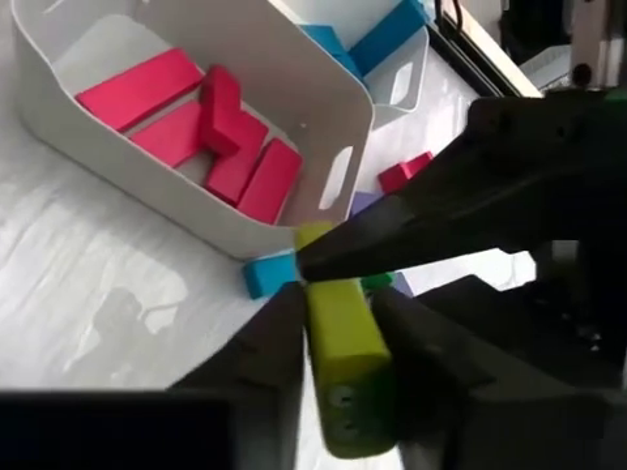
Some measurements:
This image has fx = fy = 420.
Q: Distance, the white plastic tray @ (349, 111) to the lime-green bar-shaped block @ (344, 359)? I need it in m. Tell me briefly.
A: Just about 0.268 metres.
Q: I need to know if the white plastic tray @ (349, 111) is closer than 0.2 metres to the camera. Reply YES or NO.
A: NO
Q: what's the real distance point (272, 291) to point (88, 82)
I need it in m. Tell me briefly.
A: ~0.179 metres
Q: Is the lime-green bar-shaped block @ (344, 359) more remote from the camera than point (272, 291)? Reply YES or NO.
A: NO
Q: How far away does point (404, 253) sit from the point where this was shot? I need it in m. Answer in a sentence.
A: The depth is 0.107 metres.
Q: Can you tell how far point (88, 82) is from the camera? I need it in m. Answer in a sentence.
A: The camera is 0.262 metres from point (88, 82).
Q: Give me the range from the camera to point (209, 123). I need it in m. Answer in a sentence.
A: The camera is 0.282 metres from point (209, 123).
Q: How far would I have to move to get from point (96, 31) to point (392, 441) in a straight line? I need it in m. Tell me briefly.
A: 0.306 metres
